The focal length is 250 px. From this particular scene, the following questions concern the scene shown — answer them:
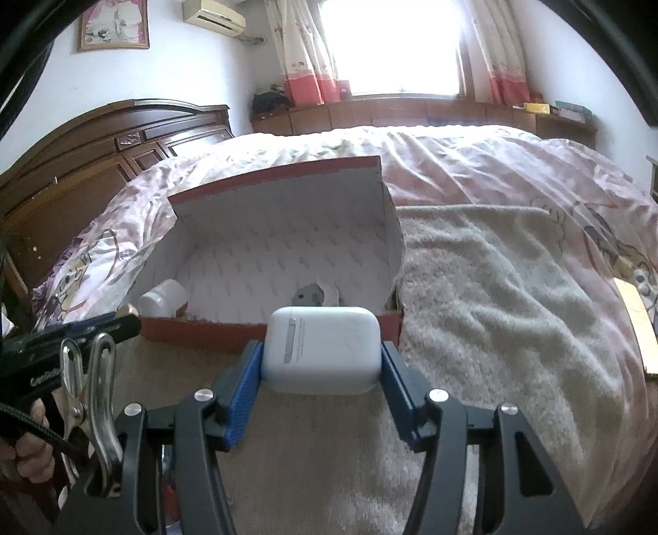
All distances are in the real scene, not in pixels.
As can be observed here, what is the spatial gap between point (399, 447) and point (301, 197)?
25.3cm

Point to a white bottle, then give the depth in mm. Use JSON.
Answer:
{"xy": [163, 296], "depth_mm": 214}

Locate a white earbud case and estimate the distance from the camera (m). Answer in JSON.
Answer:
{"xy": [322, 350], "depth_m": 0.106}

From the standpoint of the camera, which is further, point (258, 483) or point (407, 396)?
point (258, 483)

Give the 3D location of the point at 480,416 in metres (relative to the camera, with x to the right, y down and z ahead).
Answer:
(0.056, 0.046, 0.064)

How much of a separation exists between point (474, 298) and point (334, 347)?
0.16m

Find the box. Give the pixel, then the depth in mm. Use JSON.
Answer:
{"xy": [198, 329], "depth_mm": 179}

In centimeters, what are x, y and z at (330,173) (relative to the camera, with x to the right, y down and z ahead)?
(1.3, -11.0, 24.1)

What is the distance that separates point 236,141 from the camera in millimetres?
1034

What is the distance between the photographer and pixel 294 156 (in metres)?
0.51

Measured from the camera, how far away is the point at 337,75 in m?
2.03

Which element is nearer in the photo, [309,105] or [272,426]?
[272,426]

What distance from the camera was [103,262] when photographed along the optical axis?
410 mm

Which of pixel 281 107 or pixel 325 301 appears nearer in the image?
pixel 325 301

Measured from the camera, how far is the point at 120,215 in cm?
50.2

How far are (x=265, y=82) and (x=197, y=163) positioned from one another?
2178mm

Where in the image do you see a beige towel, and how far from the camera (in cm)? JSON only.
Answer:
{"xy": [494, 288], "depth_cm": 18.9}

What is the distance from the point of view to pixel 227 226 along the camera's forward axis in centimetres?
31.3

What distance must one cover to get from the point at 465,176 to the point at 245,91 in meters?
2.53

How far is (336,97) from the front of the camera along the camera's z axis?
6.735ft

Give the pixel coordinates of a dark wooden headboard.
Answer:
(103, 144)

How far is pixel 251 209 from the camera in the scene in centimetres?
29.0
